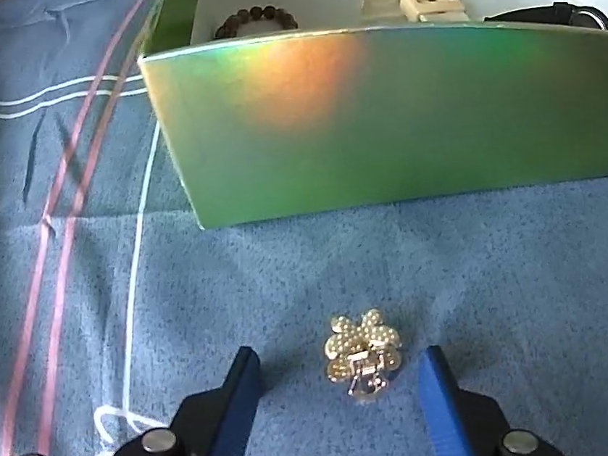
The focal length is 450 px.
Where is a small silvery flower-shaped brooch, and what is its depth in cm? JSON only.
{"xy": [362, 351], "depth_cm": 12.4}
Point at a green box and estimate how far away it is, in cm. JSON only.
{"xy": [306, 119], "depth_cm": 11.9}
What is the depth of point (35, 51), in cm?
24.2
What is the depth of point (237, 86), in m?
0.10
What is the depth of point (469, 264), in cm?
14.7
